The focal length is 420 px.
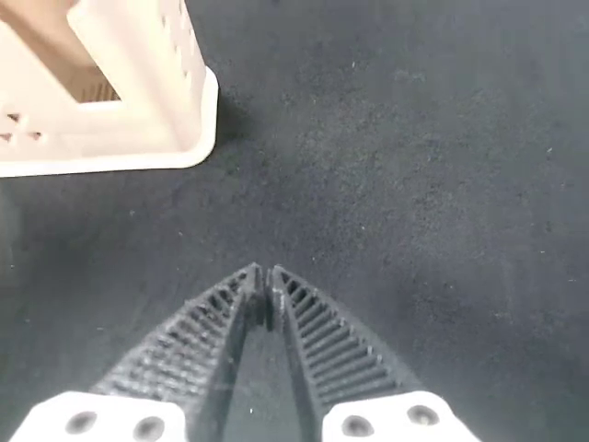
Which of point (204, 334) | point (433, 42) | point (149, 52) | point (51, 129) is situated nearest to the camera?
point (204, 334)

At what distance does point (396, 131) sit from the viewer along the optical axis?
0.235 metres

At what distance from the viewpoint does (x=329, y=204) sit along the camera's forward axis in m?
0.222

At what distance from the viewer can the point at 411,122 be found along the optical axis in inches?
9.29

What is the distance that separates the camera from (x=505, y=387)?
0.182 m

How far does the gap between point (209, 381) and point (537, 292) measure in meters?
0.172

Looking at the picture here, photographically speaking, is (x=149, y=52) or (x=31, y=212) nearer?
(x=149, y=52)

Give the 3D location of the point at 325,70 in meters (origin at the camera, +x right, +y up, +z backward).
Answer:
(0.022, 0.088, -0.255)

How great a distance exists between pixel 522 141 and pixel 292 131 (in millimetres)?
125

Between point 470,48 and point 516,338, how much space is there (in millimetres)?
168

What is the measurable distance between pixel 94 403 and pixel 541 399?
0.182m

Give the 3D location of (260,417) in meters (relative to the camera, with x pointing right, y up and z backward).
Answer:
(-0.012, -0.090, -0.187)

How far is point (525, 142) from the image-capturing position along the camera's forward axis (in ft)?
0.740

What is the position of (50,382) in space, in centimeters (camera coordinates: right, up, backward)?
(-11.5, -8.0, -20.1)

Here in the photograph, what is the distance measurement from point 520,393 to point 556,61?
0.187 metres

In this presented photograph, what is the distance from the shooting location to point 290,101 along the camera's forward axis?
0.249 m

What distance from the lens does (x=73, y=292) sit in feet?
0.714

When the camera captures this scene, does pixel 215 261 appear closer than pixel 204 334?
No

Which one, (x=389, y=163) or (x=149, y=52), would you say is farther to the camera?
(x=389, y=163)

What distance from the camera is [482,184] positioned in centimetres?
21.8

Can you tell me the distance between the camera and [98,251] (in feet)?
0.737

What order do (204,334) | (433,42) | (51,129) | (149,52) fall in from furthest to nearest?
(433,42) > (51,129) > (149,52) > (204,334)

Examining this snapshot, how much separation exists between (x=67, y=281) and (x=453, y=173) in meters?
0.211
